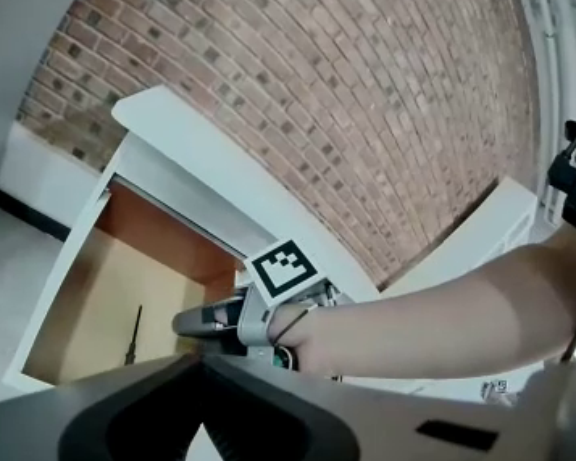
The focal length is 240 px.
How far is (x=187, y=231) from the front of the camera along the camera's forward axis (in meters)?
0.38

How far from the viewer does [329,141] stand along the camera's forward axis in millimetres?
987

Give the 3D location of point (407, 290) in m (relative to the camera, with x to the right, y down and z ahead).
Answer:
(0.791, 0.380, 1.620)

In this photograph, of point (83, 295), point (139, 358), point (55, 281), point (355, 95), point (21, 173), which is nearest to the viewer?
point (55, 281)

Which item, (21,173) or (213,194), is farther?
(21,173)

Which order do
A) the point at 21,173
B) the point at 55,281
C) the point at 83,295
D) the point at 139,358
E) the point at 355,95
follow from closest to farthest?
the point at 55,281 < the point at 83,295 < the point at 139,358 < the point at 21,173 < the point at 355,95

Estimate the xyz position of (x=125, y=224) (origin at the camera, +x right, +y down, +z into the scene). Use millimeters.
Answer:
(-269, -11, 346)

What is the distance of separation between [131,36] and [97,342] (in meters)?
0.82

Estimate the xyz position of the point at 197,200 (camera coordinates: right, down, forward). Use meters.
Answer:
(-0.125, -0.043, 0.327)

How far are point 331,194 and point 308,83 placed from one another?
48.9cm

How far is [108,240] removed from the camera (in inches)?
13.76

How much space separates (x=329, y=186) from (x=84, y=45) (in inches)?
41.83

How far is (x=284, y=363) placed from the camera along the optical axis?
0.23 metres

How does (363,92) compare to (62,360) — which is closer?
(62,360)

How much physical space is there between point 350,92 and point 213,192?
2.699 ft

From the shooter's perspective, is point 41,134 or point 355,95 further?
point 355,95

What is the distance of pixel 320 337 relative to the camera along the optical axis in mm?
225

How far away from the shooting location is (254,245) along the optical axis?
0.41 metres

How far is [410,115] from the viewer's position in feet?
3.47

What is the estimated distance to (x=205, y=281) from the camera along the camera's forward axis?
0.49 metres

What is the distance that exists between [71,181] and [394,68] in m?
1.30

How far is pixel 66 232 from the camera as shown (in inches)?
26.76

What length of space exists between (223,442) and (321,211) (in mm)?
1130
